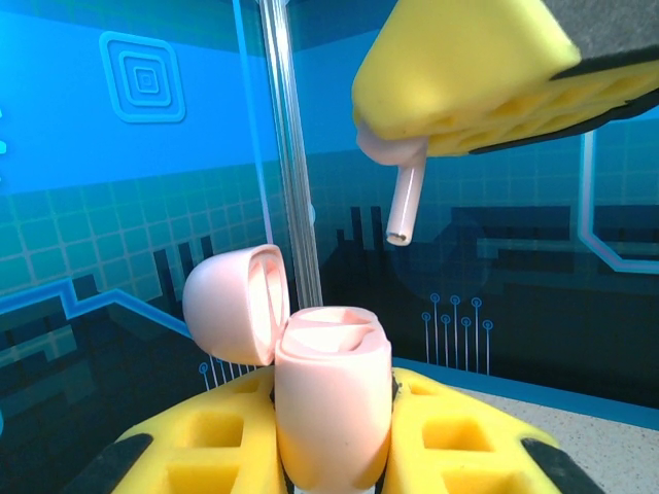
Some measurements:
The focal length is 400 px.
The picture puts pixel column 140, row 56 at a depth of 21.7 inches.
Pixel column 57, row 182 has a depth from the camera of 18.6 inches.
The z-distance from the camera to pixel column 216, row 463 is 2.4 inches.
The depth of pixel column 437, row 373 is 28.9 inches.
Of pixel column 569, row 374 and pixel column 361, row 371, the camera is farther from pixel column 569, row 374.
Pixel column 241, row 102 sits 27.9 inches from the camera.
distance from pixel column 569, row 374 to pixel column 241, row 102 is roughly 28.1 inches
